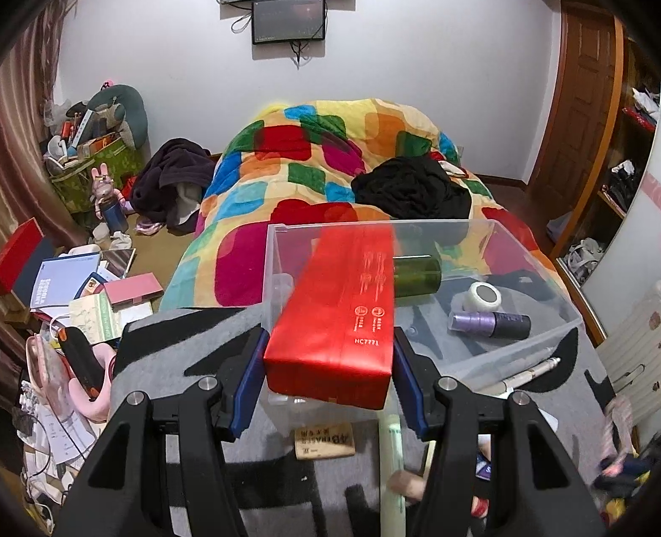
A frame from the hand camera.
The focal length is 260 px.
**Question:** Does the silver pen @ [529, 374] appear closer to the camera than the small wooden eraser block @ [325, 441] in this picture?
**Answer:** No.

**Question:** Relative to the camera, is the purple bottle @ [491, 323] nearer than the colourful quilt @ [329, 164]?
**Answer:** Yes.

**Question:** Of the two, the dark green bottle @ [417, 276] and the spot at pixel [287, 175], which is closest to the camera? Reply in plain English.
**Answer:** The dark green bottle @ [417, 276], by the look of it.

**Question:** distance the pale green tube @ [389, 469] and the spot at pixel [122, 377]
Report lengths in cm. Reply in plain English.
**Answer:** About 24.5 cm.

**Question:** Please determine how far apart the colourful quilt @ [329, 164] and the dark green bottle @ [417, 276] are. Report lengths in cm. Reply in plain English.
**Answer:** They're about 52.5 cm apart.

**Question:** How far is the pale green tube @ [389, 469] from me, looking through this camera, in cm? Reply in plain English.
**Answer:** 12.9 cm or so.

